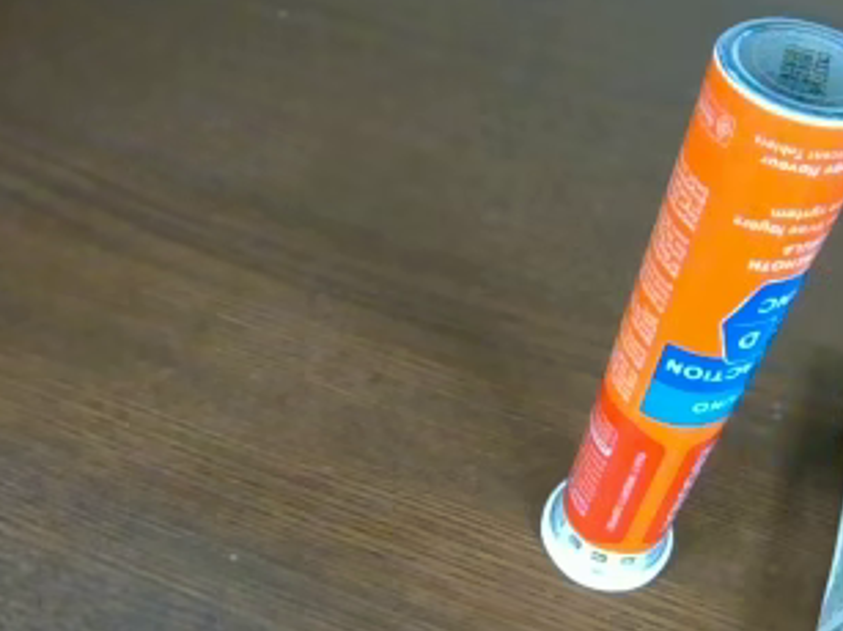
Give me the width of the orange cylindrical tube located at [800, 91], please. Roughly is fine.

0.03 m.

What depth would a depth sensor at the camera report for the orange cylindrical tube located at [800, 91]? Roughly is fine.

0.13 m.

